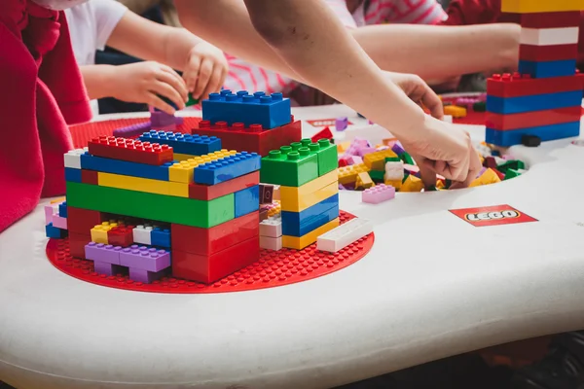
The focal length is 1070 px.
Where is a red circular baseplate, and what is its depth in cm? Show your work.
Position in the image: (237, 281)
Edges: (55, 266), (371, 246)
Apparent size = sqrt((371 - 55)^2 + (266 - 246)^2) = 317 px
Real size: about 21.8 cm
Depth = focal length * real size / apparent size = 1070 * 21.8 / 317 = 73.6 cm
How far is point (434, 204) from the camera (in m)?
0.87
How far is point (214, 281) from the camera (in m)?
0.72
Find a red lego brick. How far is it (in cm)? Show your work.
Position in the image: (251, 135)
Edges: (191, 132), (301, 138)
Apparent size = sqrt((301 - 191)^2 + (138 - 132)^2) = 110 px
Real size: about 8.0 cm
Depth = focal length * real size / apparent size = 1070 * 8.0 / 110 = 77.8 cm
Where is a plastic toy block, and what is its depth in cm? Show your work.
Position in the image: (151, 204)
Edges: (67, 194), (233, 214)
Apparent size = sqrt((233 - 67)^2 + (214 - 194)^2) = 167 px
Real size: about 11.2 cm
Depth = focal length * real size / apparent size = 1070 * 11.2 / 167 = 71.8 cm
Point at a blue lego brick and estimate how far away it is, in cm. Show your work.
Position in the image: (535, 131)
Edges: (485, 139), (579, 128)
Apparent size = sqrt((579 - 485)^2 + (139 - 128)^2) = 95 px
Real size: about 9.5 cm
Depth = focal length * real size / apparent size = 1070 * 9.5 / 95 = 107.0 cm
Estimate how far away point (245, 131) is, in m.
0.77
